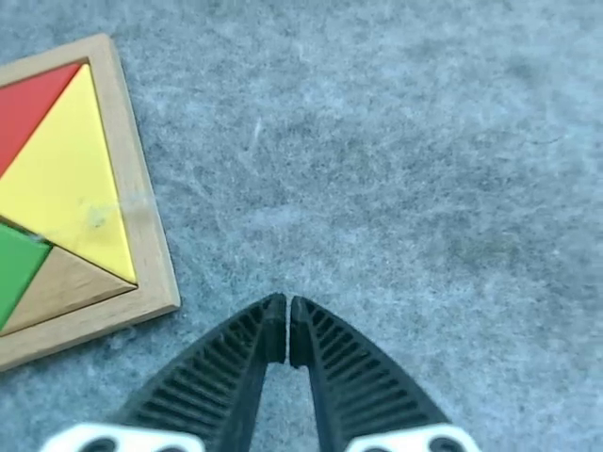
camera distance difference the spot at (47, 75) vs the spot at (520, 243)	2.2 centimeters.
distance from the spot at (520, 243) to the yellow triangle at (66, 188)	16.3 centimeters.
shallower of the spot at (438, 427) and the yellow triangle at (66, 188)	The spot at (438, 427).
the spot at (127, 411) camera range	8.2 centimeters.
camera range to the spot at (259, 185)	15.9 centimeters.
